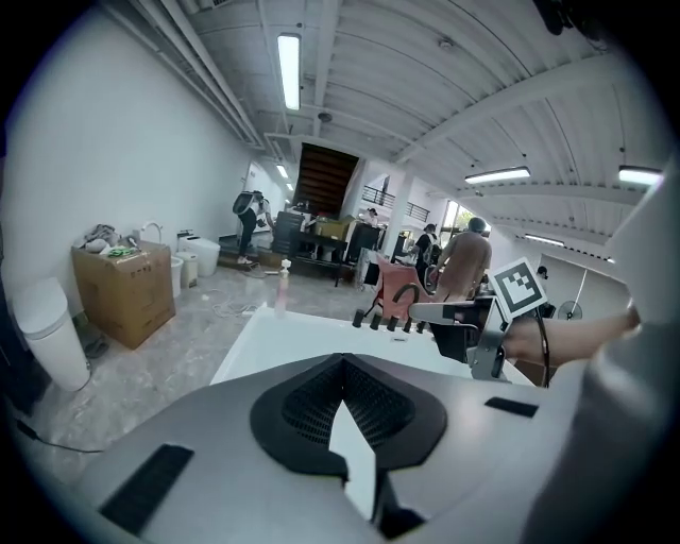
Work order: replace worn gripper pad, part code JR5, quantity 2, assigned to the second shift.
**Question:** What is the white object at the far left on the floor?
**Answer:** A toilet

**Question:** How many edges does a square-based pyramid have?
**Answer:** Eight edges

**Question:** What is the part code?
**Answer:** JR5

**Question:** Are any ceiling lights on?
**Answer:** Yes, several are

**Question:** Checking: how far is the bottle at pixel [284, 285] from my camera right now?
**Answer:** From the lens, the bottle at pixel [284, 285] is about 0.7 m away.

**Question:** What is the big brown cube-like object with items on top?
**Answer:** It is a large cardboard box.

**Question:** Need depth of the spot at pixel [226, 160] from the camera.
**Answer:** The spot at pixel [226, 160] appears at a camera distance of 2.4 m.

